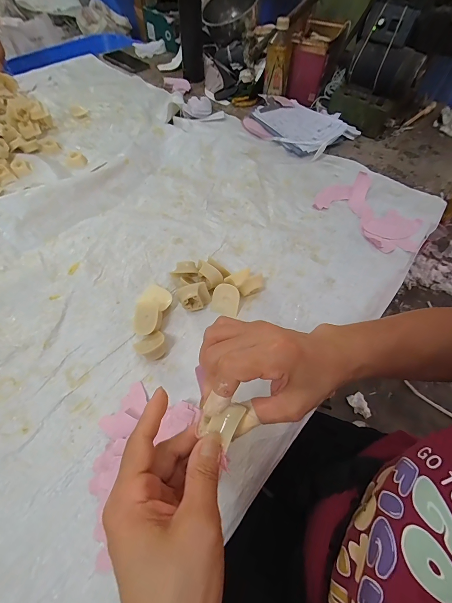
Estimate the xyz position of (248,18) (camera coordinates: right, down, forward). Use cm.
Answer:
(6.6, -82.0, 82.8)

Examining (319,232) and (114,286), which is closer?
(114,286)

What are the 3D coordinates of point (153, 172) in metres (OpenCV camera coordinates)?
(-0.161, -0.287, 0.636)

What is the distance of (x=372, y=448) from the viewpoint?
38.3 cm

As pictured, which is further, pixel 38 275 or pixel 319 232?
pixel 319 232

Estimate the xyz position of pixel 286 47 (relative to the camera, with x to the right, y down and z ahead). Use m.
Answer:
(0.150, -0.625, 0.704)

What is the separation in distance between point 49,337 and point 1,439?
13.2 centimetres

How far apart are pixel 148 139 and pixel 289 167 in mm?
327

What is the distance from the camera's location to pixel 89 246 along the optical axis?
0.50 meters

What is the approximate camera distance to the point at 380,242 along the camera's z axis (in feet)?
1.74

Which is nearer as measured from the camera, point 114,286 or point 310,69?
point 114,286

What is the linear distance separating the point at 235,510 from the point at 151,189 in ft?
1.87

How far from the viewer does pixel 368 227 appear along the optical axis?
0.55 metres

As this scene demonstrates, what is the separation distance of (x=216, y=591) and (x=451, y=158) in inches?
37.15

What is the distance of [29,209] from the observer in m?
0.50

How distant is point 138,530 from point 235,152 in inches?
26.38

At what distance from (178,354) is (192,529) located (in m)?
0.26

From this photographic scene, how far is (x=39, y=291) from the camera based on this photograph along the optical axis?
0.45 m

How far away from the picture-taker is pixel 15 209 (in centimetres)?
48.6

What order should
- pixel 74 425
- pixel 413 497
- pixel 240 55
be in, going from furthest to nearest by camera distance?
pixel 240 55, pixel 74 425, pixel 413 497

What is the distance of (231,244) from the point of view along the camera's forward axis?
52.6cm

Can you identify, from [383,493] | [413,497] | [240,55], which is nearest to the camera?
[413,497]

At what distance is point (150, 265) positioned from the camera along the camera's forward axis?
0.49m
